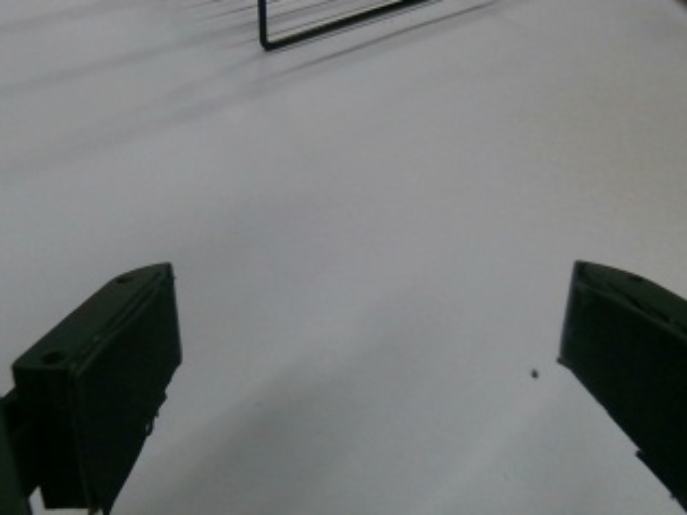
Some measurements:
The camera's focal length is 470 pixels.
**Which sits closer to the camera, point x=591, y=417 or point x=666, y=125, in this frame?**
point x=591, y=417

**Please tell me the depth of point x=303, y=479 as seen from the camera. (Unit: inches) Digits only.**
5

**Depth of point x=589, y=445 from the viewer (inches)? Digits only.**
6

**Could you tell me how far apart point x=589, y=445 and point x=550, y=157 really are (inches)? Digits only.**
5

